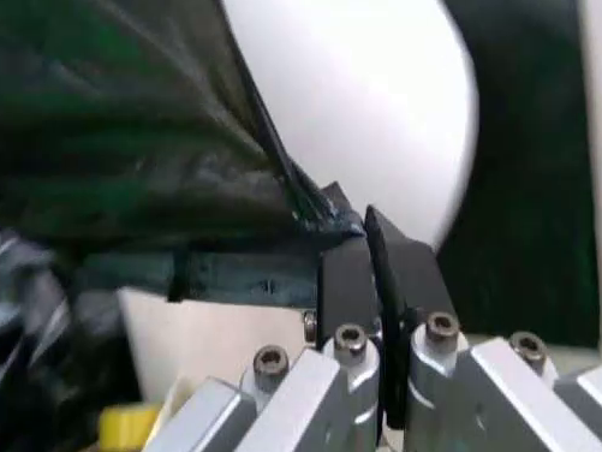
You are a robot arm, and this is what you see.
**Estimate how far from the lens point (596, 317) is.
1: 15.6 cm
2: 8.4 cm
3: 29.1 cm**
3

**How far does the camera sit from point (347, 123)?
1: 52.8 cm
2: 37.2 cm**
2

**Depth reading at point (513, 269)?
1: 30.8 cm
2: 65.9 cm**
1

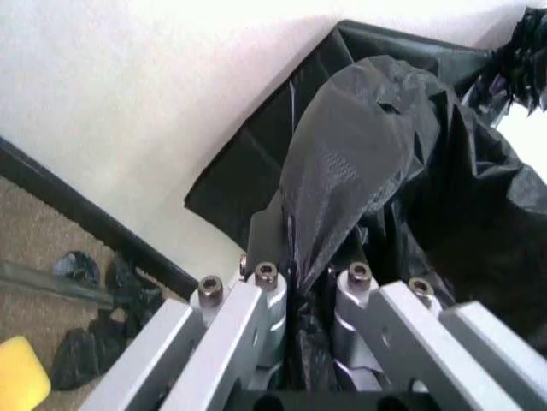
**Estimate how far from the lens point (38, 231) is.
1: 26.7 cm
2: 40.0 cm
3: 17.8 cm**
2

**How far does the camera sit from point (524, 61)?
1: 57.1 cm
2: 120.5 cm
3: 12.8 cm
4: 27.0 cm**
4

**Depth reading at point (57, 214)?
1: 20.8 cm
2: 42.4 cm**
2

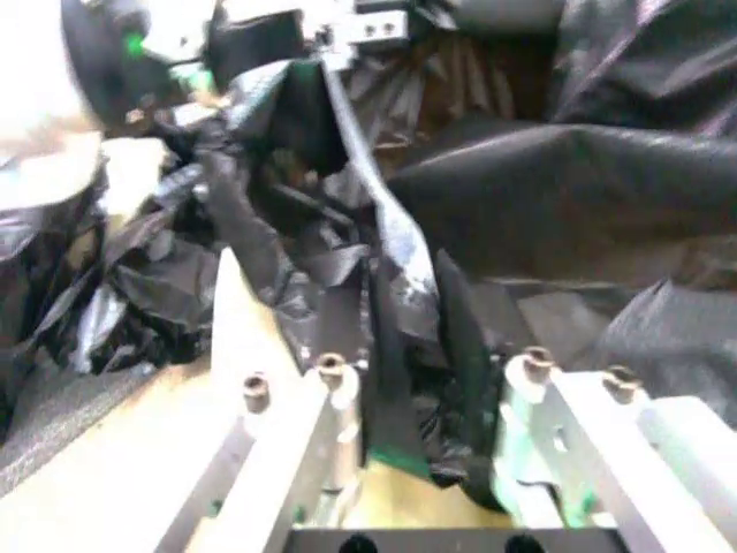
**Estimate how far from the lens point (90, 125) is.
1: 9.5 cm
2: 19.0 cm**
2

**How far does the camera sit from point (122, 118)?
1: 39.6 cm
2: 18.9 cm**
2

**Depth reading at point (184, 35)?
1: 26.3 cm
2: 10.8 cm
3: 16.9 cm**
3

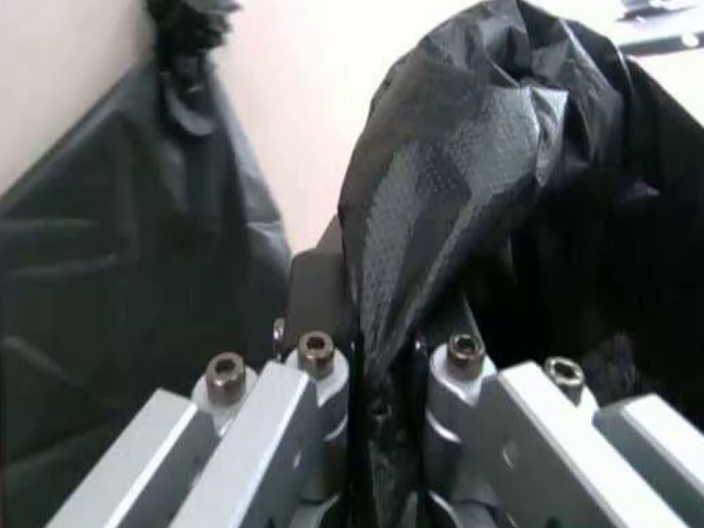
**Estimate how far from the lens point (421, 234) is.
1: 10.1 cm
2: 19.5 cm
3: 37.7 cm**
1

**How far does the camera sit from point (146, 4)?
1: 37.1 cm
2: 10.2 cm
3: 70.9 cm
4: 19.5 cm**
1

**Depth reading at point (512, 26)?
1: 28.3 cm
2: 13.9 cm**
2

